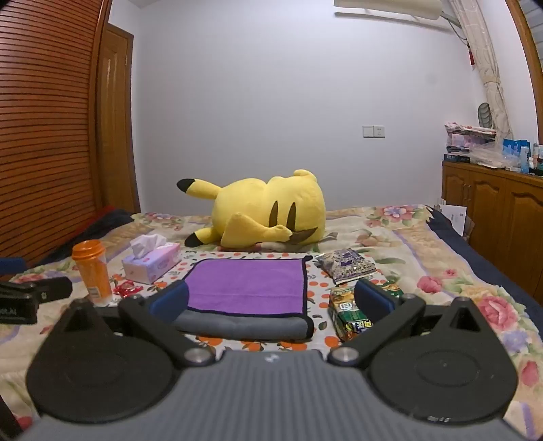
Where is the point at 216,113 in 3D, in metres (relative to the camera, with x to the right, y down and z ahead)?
(-0.437, -0.849, 1.797)

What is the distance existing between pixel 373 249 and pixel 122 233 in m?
0.947

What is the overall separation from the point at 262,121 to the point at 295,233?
1.274 meters

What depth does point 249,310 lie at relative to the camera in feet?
1.500

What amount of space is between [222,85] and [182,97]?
0.360m

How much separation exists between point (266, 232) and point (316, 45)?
1.635m

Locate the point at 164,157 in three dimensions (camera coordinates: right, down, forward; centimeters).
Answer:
(-91.7, -55.7, 194.8)

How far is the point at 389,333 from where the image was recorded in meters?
0.062

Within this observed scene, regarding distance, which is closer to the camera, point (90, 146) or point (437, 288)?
point (437, 288)

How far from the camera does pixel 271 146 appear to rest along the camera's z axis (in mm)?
1820

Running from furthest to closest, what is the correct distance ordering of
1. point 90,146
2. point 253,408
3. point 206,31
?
1. point 206,31
2. point 90,146
3. point 253,408

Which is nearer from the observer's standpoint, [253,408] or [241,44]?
[253,408]

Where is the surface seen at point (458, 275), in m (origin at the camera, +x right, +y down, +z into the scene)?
(0.494, 0.142, 0.525)

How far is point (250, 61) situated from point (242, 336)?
75.41 inches

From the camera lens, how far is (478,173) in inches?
45.38

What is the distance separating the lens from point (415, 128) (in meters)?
1.614

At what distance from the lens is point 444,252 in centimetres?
67.0

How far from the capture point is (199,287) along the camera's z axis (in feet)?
1.787

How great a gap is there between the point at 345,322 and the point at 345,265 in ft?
0.759

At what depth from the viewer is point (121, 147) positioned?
1.775 meters

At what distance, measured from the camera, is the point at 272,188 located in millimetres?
844

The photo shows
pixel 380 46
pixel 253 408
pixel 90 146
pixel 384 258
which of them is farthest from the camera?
pixel 380 46

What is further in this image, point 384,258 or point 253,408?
point 384,258
